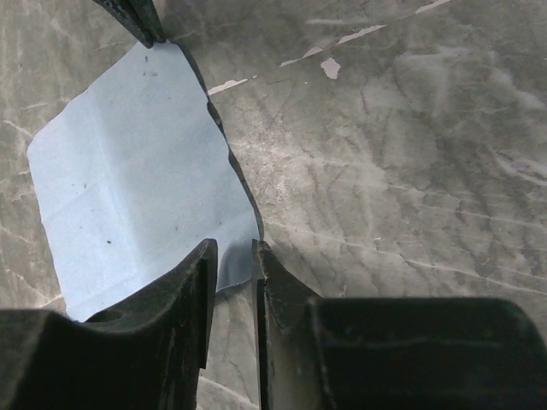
the spot at pixel (529,62) or the spot at pixel (224,27) in front: spot at pixel (529,62)
line length the spot at pixel (415,54) to the spot at pixel (487,154) (cm): 4.2
estimated depth of the spot at pixel (415,54) (cm): 13.2
the spot at pixel (487,154) depth (cm): 12.2
proximity winner the spot at pixel (477,275) vs the spot at pixel (169,301): spot at pixel (169,301)
the spot at pixel (523,212) distance to camera (cm): 11.8
